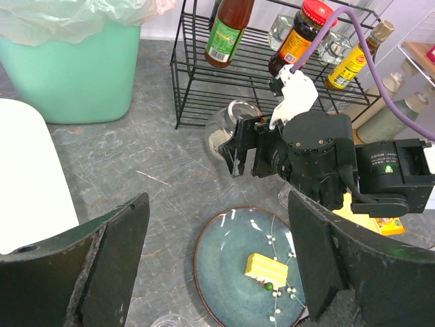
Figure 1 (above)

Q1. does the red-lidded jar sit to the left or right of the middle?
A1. right

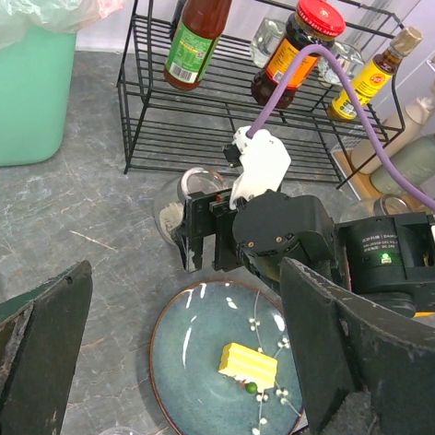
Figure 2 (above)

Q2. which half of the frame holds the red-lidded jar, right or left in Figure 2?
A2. right

